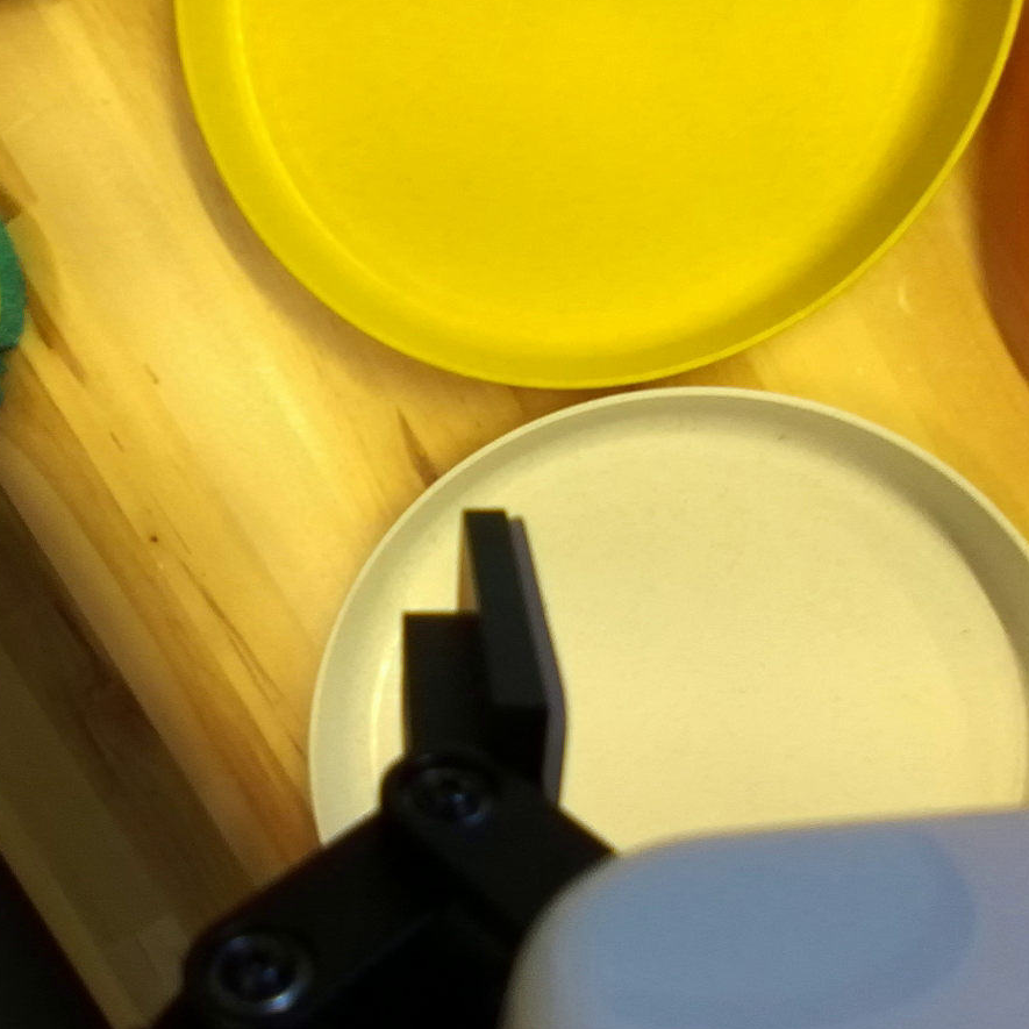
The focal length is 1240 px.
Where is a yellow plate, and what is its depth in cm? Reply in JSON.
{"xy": [585, 123], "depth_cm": 39.4}
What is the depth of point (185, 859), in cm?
47.0
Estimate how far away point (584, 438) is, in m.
0.41
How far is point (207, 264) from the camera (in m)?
0.43
